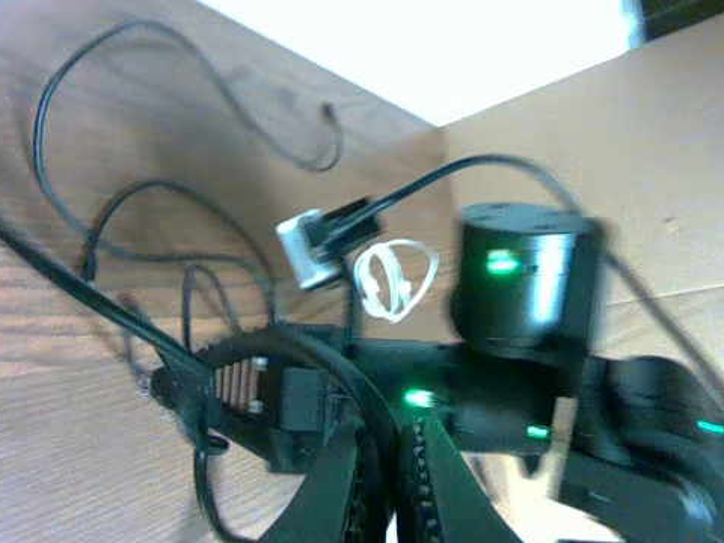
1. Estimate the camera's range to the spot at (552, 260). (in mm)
I'd estimate 197 millimeters.
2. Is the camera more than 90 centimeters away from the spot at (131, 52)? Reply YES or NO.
NO
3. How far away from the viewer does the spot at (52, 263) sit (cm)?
The camera is 35.2 centimeters from the spot at (52, 263).
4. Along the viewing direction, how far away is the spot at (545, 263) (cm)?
Around 19.7 centimeters.
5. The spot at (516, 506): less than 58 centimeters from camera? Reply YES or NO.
NO
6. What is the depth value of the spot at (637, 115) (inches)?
I'd estimate 30.9 inches.
